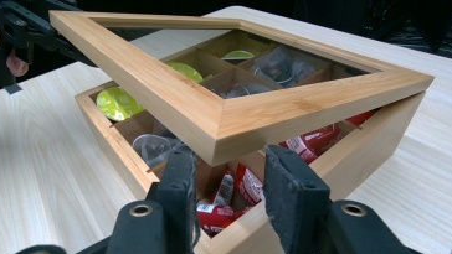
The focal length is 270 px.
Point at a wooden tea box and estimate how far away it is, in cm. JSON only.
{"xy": [345, 83], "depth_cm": 16.8}
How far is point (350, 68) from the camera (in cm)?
25.2
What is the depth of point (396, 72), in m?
0.213
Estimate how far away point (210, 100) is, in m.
0.102
